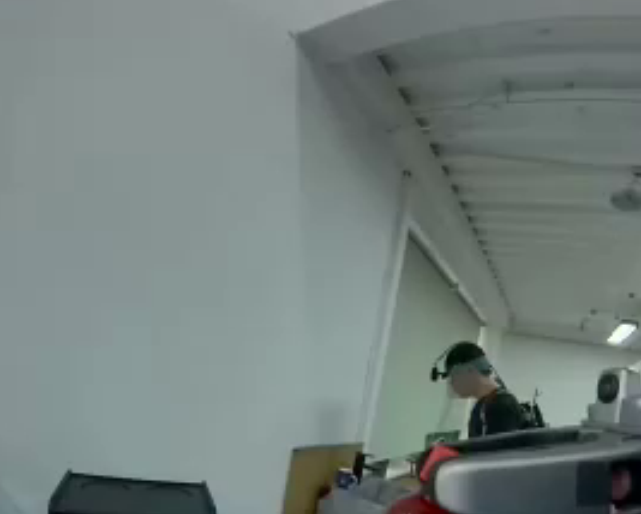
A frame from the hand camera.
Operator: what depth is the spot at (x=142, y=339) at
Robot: About 0.96 m.
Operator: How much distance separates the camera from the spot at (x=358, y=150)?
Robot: About 1.94 m.
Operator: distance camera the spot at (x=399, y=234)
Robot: About 2.29 m.
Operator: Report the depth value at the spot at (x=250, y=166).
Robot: About 1.34 m.
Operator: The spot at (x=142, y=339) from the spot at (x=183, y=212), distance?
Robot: About 0.40 m.
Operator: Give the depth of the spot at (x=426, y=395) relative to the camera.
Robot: About 3.25 m.
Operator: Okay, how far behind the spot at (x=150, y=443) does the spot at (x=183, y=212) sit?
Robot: About 0.19 m.
